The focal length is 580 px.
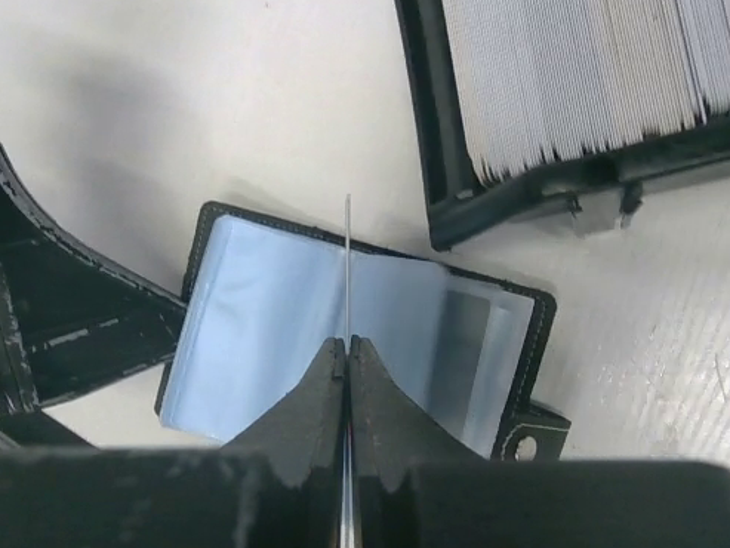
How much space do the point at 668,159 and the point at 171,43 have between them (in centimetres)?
24.4

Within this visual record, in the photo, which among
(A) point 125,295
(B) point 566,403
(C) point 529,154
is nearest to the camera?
(C) point 529,154

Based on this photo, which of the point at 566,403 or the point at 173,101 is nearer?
the point at 566,403

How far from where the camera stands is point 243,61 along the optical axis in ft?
0.914

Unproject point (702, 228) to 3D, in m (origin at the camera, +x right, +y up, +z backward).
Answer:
(0.116, 0.016, -0.199)

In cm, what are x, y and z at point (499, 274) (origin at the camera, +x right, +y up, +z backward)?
(5.2, 0.0, -22.4)

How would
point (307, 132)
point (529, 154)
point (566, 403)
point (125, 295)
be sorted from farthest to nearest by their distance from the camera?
point (307, 132) → point (125, 295) → point (566, 403) → point (529, 154)

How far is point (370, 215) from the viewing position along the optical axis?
10.16 inches

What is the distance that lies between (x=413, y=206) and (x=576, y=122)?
0.099m

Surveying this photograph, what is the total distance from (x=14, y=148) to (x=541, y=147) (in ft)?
0.981

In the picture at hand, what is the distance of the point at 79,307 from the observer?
0.223 meters

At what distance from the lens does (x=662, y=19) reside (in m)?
0.154

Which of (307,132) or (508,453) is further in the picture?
(307,132)

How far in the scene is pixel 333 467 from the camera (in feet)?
0.238

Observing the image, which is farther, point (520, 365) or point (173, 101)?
point (173, 101)

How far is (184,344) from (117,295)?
36 millimetres

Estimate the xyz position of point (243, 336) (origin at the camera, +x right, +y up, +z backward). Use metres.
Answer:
(-0.053, -0.027, -0.251)

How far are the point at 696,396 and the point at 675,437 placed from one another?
1.6 centimetres

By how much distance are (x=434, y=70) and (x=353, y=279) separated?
0.087m

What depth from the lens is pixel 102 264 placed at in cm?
22.9

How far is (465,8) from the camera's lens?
0.590 feet

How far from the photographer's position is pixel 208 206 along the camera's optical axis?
27.2 cm

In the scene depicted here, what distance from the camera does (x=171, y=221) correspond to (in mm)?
288
